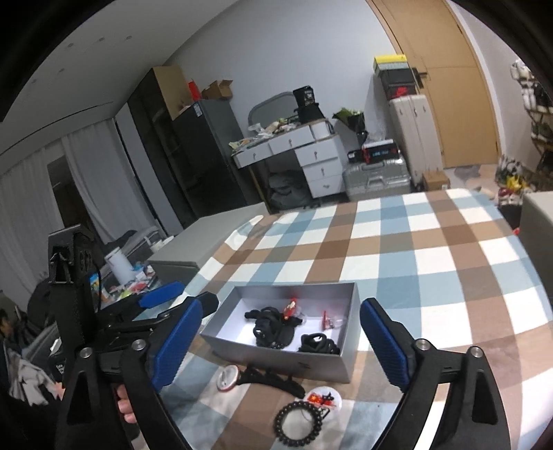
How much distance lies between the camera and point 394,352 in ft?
0.221

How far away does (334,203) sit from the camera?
5.973 feet

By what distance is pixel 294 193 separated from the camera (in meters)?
1.996

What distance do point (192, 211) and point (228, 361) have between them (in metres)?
2.637

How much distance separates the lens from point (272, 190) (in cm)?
211.5

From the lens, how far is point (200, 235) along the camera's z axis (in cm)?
72.2

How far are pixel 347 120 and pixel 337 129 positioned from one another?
21.6cm

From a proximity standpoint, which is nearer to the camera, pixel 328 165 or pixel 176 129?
pixel 328 165

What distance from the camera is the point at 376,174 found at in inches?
50.74

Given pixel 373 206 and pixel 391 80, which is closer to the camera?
pixel 373 206

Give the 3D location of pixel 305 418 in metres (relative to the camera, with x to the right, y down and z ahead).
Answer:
(0.024, 0.180, 0.159)

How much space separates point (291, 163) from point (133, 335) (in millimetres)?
2219

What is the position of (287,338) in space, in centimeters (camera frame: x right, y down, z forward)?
(0.7, 12.5, 25.3)

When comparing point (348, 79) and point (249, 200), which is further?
point (249, 200)

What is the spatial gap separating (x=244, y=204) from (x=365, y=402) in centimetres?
209.8

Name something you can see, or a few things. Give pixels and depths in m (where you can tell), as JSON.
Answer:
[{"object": "long black hair clip", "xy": [273, 379], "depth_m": 0.207}, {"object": "printed red-and-white badge", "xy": [323, 398], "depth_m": 0.169}, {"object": "open grey box", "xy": [287, 360], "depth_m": 0.188}, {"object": "black coiled band", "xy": [299, 421]}]

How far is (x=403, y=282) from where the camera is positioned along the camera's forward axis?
0.269m

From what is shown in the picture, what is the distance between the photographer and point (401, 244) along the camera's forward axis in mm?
341
